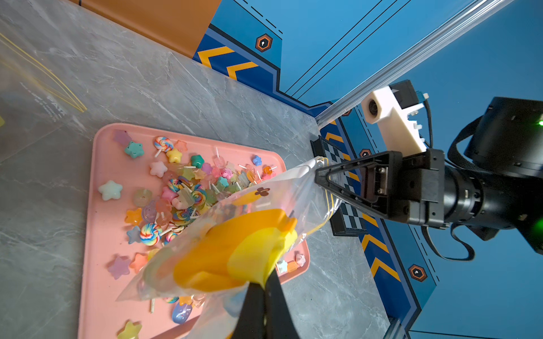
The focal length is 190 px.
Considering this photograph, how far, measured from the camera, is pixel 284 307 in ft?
0.22

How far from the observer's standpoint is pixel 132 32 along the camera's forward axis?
36.4cm

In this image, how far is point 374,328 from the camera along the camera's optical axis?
513mm

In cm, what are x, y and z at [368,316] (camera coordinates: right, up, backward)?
(28.1, -38.3, -51.7)

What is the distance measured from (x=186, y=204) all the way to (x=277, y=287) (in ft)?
0.77

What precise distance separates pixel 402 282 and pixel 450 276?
0.13 meters

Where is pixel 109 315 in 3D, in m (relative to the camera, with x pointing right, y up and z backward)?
(-0.164, -0.147, -0.201)

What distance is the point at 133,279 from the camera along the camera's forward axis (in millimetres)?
219

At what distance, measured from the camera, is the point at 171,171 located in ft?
0.98

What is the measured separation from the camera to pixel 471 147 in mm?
202

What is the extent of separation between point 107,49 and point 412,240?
89.4 cm

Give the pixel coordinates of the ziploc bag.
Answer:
[249,229]

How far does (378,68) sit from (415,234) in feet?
1.77

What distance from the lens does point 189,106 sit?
15.22 inches

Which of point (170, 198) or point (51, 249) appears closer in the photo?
point (51, 249)

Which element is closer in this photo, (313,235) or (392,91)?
(392,91)

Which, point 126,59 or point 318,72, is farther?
point 318,72

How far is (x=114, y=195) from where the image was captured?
235 mm
